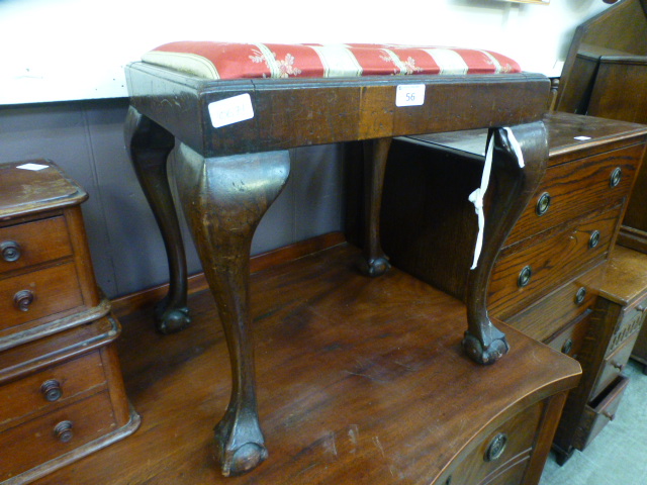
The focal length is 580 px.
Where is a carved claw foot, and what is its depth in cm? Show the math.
Location: (237, 451)
Edges: (238, 420), (241, 474)
Size in pixels = √((241 − 238)² + (474 − 420)²) = 54 px
True size ≈ 6.0 cm
Distance = focal length × true size / size in pixels = 580 × 6.0 / 54 = 64.4 cm
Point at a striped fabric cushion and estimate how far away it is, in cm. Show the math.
Location: (324, 60)
Edges: (145, 57), (518, 66)
Size in pixels = √((518 − 145)² + (66 − 57)²) = 373 px
True size ≈ 38.5 cm
Distance = focal length × true size / size in pixels = 580 × 38.5 / 373 = 59.9 cm
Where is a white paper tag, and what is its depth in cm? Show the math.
Location: (230, 110)
Edges: (210, 116), (251, 104)
Size in pixels = √((251 − 210)² + (116 − 104)²) = 43 px
True size ≈ 3.8 cm
Distance = focal length × true size / size in pixels = 580 × 3.8 / 43 = 51.3 cm
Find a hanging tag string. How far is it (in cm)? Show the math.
Location: (485, 183)
Edges: (470, 269), (506, 127)
Size in pixels = √((506 − 470)² + (269 − 127)²) = 146 px
True size ≈ 19.4 cm
Distance = focal length × true size / size in pixels = 580 × 19.4 / 146 = 77.1 cm
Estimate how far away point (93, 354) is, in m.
0.650
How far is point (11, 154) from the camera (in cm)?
78.3
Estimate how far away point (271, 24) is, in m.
0.960
